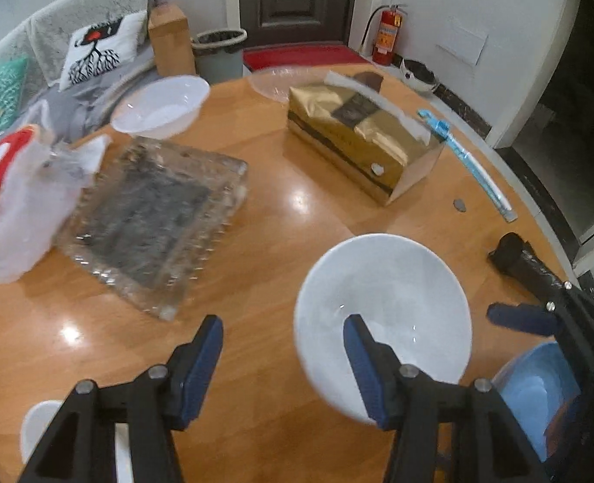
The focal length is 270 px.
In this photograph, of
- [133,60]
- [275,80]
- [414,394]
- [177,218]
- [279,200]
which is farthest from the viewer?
[133,60]

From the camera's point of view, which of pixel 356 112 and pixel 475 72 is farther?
pixel 475 72

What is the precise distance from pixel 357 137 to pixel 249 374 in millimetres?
221

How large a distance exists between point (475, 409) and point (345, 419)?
13.9 cm

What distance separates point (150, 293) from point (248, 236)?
10.1 cm

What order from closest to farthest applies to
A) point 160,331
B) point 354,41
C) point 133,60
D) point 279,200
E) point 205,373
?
point 205,373
point 160,331
point 279,200
point 133,60
point 354,41

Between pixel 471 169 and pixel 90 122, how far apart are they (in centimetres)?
91.6

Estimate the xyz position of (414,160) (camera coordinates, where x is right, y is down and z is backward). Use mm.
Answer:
(105, -72, -212)

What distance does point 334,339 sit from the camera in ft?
0.499

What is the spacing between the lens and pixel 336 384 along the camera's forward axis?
12.7 cm

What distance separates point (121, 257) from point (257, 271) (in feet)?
0.422

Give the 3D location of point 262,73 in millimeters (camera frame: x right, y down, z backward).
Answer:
(-55, -284, -382)

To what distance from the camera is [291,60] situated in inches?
54.60

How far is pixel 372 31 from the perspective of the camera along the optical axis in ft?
4.512

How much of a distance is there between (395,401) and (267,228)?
0.631 ft

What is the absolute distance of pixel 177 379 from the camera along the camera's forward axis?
69mm

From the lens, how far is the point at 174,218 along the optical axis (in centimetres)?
23.0

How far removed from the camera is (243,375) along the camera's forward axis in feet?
0.575

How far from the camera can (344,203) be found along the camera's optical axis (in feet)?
0.852

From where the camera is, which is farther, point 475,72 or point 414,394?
point 475,72

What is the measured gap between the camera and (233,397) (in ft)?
0.544

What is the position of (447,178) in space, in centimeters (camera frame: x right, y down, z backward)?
(19.4, -8.2, -29.7)
